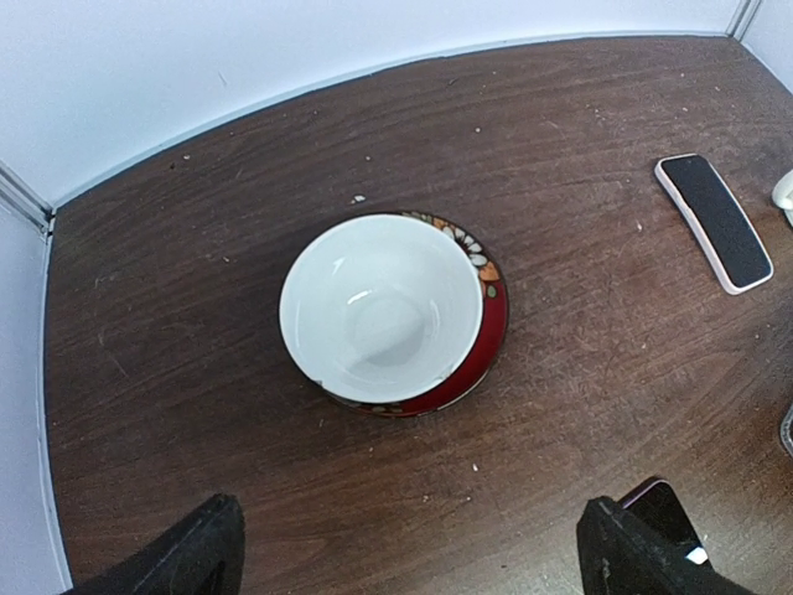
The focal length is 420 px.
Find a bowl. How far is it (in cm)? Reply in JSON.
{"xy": [381, 309], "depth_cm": 28.3}
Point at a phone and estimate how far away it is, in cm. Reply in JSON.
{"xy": [727, 238], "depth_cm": 30.9}
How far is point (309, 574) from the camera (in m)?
0.24
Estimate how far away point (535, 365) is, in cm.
29.0
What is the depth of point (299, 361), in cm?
22.5
